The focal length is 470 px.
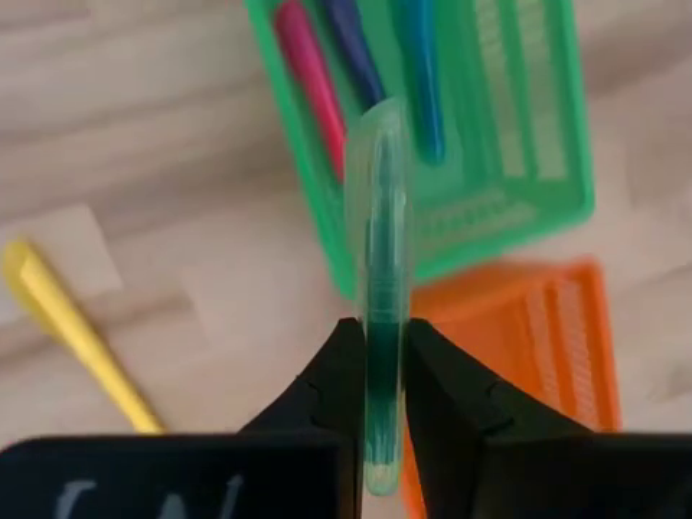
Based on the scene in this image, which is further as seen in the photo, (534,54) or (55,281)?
(55,281)

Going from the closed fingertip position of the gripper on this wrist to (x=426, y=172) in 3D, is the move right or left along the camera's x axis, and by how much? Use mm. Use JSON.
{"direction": "right", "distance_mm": 30}

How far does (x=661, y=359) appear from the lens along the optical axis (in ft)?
0.990

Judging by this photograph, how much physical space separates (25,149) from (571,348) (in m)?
0.276

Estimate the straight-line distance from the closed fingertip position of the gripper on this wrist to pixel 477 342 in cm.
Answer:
17.4

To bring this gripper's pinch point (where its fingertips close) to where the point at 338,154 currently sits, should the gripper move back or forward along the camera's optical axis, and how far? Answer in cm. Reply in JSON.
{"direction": "forward", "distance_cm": 11.1}

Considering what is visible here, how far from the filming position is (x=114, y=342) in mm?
235

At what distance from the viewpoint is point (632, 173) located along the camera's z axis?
0.262 metres

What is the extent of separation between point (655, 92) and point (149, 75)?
0.848ft

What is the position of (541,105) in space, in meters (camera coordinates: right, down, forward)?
(0.083, -0.065, 0.198)

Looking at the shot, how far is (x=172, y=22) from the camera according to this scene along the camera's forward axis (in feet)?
0.656

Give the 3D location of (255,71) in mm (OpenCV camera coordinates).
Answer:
(-41, -85, 212)

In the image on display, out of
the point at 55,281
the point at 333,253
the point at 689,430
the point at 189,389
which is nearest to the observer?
the point at 333,253

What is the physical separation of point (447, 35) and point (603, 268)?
6.35 inches

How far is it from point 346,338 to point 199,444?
0.198 feet

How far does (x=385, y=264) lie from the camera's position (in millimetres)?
107

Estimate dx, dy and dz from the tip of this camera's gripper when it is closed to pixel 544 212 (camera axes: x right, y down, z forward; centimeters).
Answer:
(7.6, -4.0, 9.2)

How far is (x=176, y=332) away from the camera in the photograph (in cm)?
24.0

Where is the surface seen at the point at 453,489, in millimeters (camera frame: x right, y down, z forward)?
(16, 34, 68)

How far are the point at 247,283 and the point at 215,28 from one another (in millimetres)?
119

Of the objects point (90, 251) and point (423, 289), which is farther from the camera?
point (423, 289)

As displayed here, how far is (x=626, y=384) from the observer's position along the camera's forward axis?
11.83 inches

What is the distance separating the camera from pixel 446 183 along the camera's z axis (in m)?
0.237

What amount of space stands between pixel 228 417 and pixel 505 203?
0.606 feet

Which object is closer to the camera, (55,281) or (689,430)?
(55,281)

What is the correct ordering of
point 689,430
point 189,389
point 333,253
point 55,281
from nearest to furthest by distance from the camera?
point 333,253 → point 55,281 → point 189,389 → point 689,430

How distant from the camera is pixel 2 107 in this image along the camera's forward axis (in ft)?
0.647
